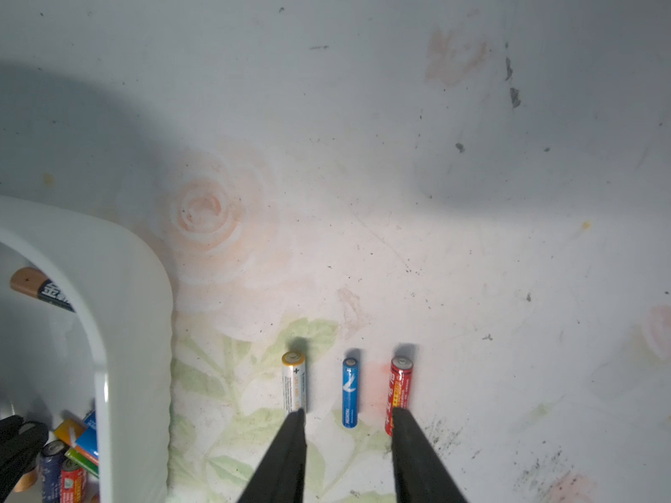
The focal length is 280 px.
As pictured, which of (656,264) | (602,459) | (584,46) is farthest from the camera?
(602,459)

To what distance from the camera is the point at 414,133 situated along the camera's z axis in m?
0.15

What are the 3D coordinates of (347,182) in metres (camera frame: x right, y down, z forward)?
(0.007, -0.035, 0.157)

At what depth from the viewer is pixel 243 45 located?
14.5 cm

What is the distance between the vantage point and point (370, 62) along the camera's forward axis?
0.14 meters

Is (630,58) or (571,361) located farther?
(571,361)

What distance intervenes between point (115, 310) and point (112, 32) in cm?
13.1

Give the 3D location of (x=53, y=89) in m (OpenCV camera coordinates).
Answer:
(-0.151, -0.080, 0.155)

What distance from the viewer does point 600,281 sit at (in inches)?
6.37

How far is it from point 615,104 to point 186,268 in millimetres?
246

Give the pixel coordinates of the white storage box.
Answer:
(131, 283)

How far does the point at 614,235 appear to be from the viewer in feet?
0.51

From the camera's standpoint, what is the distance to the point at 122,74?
151 millimetres

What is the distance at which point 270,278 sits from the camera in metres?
0.17

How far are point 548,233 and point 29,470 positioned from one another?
381mm

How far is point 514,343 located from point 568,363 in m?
0.04

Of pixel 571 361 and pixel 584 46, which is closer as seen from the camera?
pixel 584 46

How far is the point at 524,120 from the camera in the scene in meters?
0.14
